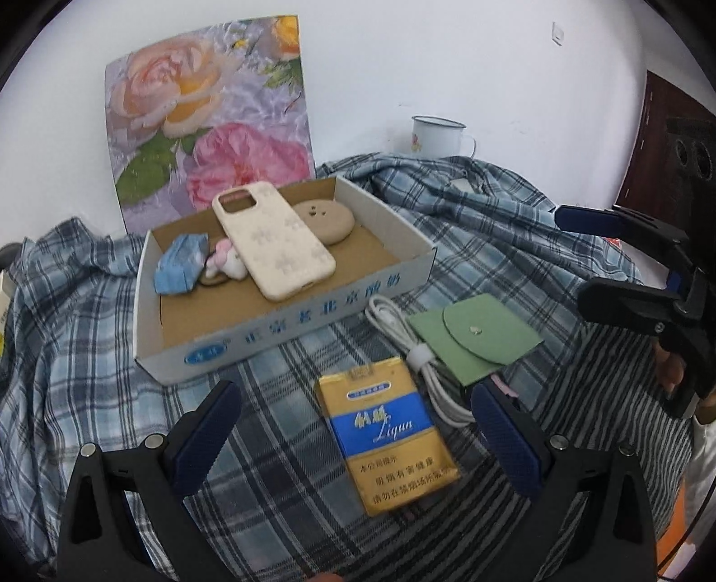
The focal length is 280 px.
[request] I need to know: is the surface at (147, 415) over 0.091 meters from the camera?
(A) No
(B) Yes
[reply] B
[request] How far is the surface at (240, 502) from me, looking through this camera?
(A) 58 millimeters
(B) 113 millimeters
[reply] B
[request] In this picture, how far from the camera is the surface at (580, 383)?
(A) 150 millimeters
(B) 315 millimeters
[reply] A
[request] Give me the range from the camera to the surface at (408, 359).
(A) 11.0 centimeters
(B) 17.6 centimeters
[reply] B
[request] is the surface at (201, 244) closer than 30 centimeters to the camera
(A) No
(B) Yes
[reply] B
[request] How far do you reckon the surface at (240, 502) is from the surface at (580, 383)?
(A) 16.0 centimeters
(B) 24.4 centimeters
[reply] B
